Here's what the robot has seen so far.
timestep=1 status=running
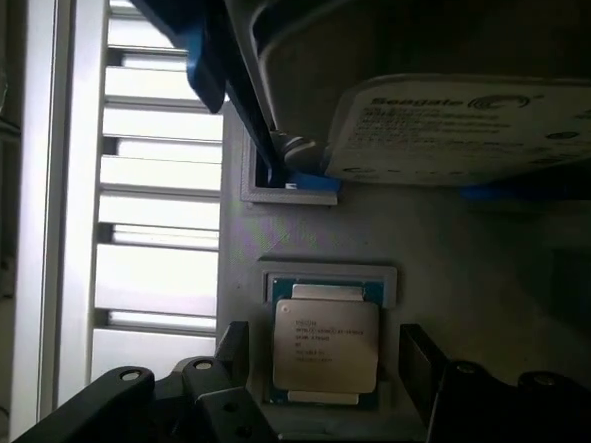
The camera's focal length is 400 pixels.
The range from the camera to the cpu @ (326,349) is 158 millimeters.
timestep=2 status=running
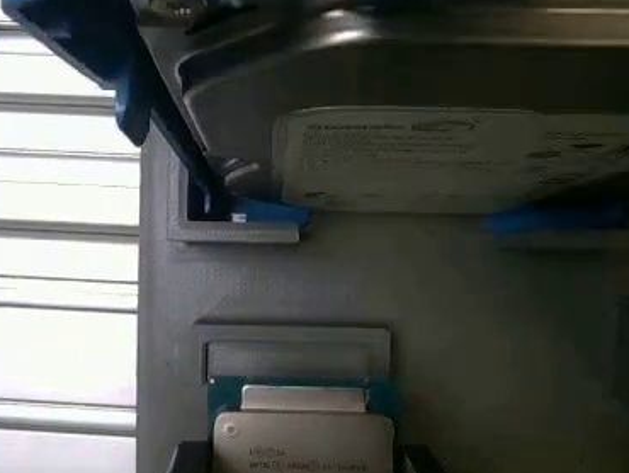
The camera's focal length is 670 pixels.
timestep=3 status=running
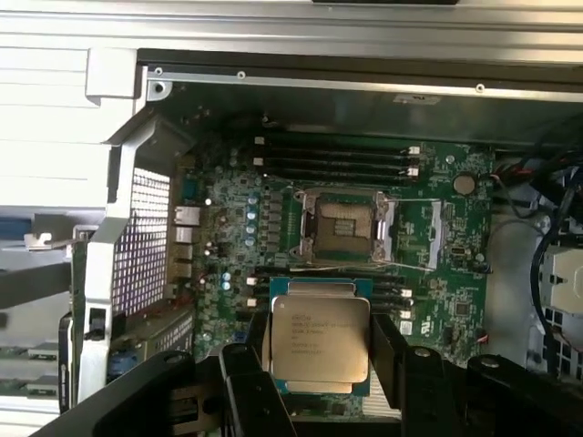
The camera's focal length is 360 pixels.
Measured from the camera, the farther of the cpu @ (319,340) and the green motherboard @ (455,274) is the green motherboard.
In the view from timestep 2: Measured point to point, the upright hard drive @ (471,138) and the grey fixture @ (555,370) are 128 millimeters apart.
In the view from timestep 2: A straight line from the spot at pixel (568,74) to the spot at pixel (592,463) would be 169 millimeters long.
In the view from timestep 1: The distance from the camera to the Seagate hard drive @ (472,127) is 71 millimeters.
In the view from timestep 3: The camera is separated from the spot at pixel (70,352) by 312 millimeters.
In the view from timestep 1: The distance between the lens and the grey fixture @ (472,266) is 169 millimeters.
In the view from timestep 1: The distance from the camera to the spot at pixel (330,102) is 61 millimeters.
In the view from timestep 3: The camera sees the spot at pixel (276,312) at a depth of 144 millimeters.
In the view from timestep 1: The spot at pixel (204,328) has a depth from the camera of 181 millimeters.
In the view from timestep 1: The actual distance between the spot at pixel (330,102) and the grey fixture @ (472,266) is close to 134 millimeters.
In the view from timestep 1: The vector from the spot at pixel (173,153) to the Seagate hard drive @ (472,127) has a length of 140 millimeters.
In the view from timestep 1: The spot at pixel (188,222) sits 180 millimeters from the camera.
